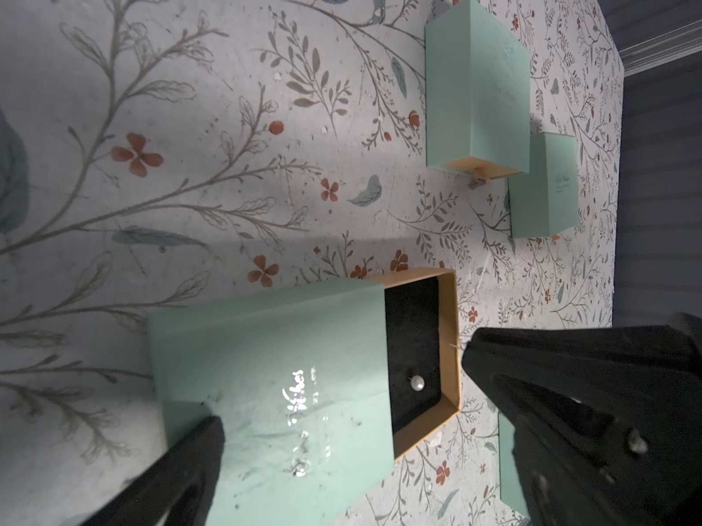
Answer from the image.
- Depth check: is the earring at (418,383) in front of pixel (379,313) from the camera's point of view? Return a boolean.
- false
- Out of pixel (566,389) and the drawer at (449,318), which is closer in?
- pixel (566,389)
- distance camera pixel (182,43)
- 11.8 centimeters
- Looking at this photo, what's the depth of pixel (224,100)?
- 12.7 centimeters
